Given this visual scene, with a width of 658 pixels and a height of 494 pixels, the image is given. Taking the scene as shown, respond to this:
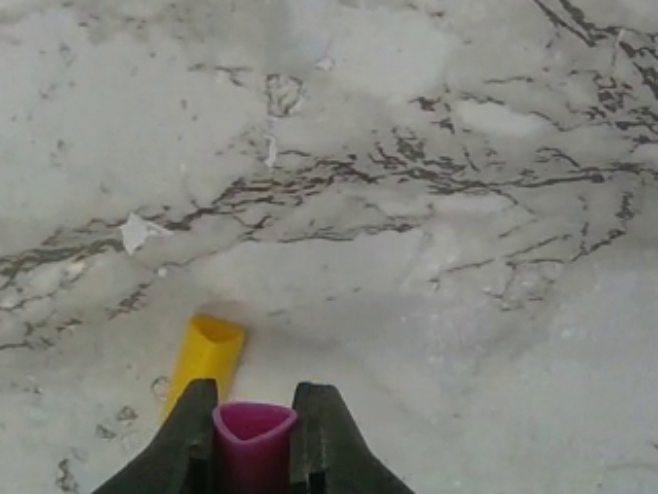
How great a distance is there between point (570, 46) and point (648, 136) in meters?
0.025

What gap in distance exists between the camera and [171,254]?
0.176 m

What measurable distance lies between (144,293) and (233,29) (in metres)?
0.060

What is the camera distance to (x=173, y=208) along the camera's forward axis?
0.173 meters

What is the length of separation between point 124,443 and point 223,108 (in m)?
0.083

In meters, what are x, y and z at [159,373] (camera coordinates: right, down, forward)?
(-0.039, 0.029, 0.185)

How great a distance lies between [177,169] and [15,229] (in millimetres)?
39

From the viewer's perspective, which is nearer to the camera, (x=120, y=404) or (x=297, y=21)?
(x=297, y=21)

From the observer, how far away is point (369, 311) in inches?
7.12

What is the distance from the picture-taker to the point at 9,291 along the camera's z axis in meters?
0.178

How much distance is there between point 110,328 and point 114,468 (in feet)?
0.122

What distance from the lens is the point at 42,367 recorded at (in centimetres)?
18.4

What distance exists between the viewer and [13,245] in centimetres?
17.5

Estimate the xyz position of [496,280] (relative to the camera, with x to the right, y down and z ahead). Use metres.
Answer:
(0.037, 0.008, 0.179)

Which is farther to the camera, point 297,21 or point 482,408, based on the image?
point 482,408

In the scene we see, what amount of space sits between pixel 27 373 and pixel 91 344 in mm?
17

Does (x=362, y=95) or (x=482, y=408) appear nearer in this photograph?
(x=362, y=95)

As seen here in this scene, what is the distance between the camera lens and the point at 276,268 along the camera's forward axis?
0.583 feet

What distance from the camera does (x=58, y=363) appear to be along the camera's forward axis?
184 mm

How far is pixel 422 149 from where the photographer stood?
170mm

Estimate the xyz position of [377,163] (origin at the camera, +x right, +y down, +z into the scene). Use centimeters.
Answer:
(1.0, -1.7, 17.1)
